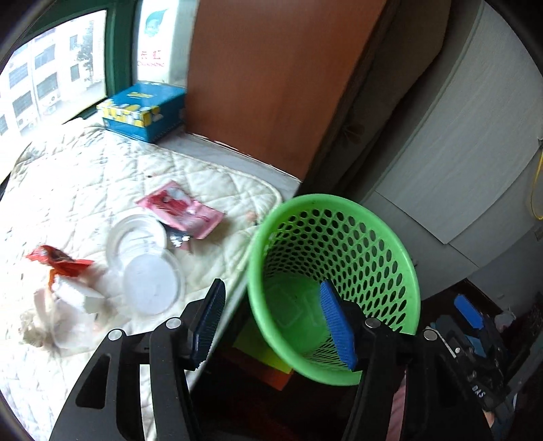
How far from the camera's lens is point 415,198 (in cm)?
52.2

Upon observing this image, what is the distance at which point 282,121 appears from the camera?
0.326 meters

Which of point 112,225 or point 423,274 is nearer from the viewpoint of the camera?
point 112,225

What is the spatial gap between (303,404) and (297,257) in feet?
1.317

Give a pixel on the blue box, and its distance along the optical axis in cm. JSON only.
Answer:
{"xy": [143, 112], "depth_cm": 30.8}

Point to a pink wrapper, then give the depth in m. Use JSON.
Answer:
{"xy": [183, 210], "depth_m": 0.289}

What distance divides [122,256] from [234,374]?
36.2 centimetres

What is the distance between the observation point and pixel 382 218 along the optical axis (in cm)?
64.0

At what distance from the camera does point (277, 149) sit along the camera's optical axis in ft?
1.229

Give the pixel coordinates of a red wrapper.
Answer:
(56, 258)

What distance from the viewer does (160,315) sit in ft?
0.696

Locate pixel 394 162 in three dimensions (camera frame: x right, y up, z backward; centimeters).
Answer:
(34.5, 19.1, -49.0)

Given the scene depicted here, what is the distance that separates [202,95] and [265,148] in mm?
173

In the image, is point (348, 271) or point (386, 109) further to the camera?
point (386, 109)

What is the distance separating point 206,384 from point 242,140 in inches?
19.93

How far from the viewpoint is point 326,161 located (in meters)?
0.685

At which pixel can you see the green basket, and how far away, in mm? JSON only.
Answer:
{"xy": [404, 258], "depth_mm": 291}

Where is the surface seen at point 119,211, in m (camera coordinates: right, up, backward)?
(-0.247, 0.032, -0.275)

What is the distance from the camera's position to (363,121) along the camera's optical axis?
20.46 inches

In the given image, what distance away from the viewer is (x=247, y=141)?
386 mm

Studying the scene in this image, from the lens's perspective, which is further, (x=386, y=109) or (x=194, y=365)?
(x=386, y=109)

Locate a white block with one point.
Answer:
(78, 295)
